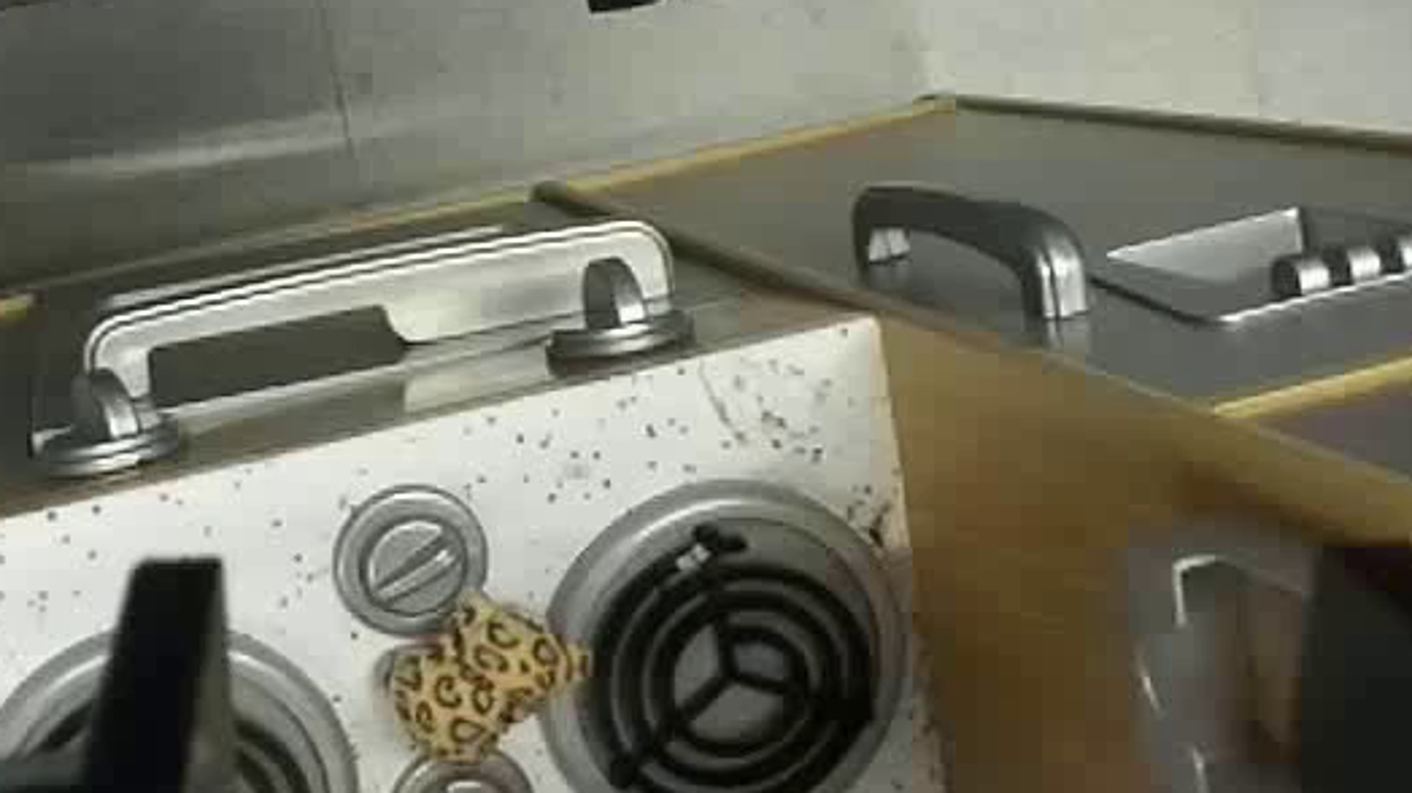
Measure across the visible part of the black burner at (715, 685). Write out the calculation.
Physical span: about 9.9 cm
Edges: (601, 621), (845, 759)
Span in pixels = sqrt((845 - 601)^2 + (759 - 621)^2) = 280 px
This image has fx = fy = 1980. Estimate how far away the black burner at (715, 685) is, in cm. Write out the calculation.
Depth = focal length * physical span / span in pixels = 1980 * 9.9 / 280 = 70.0 cm
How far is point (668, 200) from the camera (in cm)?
105.2
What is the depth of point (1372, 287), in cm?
59.6
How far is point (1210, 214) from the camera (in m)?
0.716
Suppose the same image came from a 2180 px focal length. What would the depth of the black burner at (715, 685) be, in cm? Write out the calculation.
Depth = focal length * physical span / span in pixels = 2180 * 9.9 / 280 = 77.1 cm
